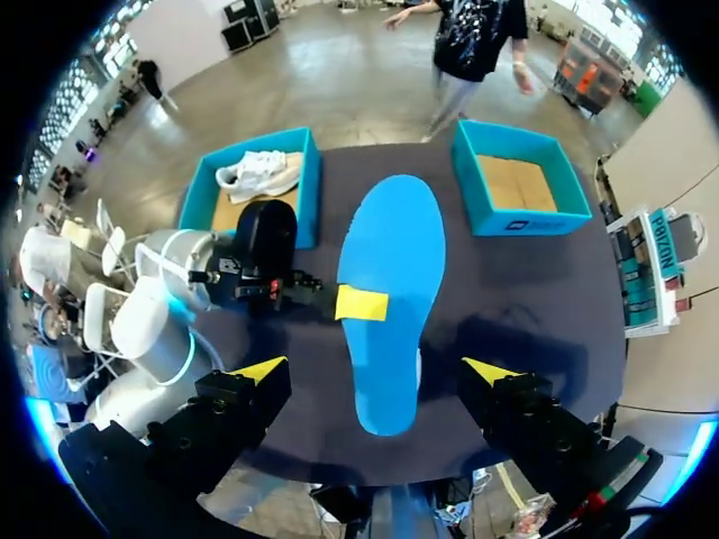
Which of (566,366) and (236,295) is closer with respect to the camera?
(236,295)

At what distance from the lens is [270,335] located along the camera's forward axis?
0.534m

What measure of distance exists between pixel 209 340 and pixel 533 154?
1174 millimetres

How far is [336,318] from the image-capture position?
0.574 ft

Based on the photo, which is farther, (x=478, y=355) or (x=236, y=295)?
(x=478, y=355)

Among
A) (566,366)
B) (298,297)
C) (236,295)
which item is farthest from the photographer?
(566,366)

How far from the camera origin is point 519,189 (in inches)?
24.08

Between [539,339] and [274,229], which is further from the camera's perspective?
[539,339]

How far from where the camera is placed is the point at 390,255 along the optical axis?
194 millimetres

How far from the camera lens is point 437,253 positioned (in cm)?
19.1

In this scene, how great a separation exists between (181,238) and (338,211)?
44.0 centimetres

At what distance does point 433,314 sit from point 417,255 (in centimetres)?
37.8

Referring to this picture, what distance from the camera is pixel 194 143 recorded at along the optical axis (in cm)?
176.3

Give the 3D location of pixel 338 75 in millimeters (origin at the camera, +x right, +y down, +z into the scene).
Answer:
(-410, -2233, 1912)

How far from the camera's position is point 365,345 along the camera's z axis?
0.196 metres

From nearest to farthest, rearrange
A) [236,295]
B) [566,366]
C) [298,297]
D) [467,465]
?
[236,295]
[298,297]
[467,465]
[566,366]

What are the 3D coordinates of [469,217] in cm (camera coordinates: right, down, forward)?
(25.2, -15.8, 59.0)

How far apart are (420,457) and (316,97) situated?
2708 mm

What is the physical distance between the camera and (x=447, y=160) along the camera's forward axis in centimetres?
64.3

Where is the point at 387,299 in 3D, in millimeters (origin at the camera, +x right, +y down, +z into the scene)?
(9, 18, 187)

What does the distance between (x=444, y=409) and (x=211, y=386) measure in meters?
0.550

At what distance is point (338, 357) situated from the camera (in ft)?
1.705

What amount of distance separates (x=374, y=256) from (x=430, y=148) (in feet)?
2.049
